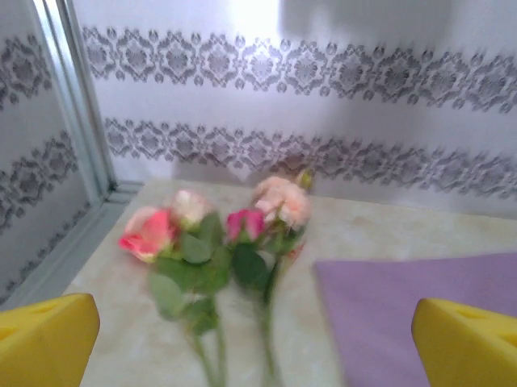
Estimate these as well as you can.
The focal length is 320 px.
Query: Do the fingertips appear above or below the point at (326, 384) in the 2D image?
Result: Above
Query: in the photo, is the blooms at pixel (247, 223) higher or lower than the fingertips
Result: Higher
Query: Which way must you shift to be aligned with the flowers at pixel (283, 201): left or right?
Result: Right
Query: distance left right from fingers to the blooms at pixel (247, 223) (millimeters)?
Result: Left: 10 mm
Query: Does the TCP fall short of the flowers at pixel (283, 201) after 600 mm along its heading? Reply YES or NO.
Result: NO
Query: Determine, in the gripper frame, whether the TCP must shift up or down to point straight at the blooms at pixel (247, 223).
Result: Down
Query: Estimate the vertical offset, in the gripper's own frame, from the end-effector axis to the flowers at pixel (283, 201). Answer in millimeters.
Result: Down: 120 mm
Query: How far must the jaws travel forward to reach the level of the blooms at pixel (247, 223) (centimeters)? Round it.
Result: Approximately 29 cm
